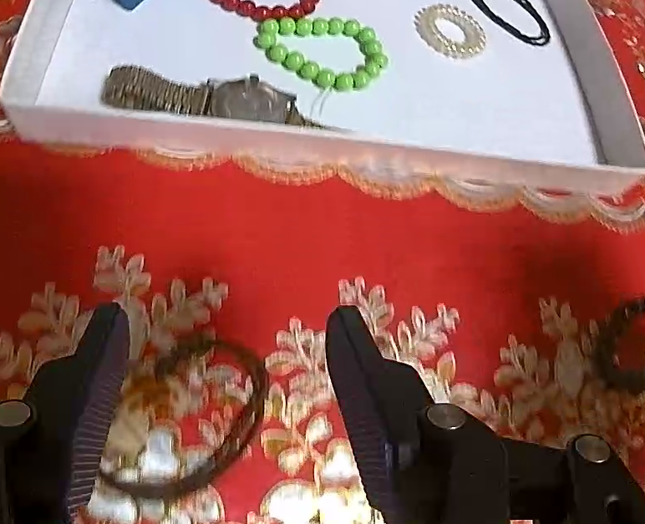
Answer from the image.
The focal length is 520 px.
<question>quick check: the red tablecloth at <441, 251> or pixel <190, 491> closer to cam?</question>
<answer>pixel <190, 491></answer>
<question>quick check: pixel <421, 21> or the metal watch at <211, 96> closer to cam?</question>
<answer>the metal watch at <211, 96></answer>
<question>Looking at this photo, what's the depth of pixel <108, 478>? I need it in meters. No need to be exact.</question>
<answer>0.18 m</answer>
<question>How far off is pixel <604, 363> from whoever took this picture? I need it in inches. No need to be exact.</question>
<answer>9 in</answer>
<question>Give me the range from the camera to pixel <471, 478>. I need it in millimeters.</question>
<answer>72 mm</answer>
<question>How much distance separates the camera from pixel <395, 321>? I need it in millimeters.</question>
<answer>223 mm</answer>
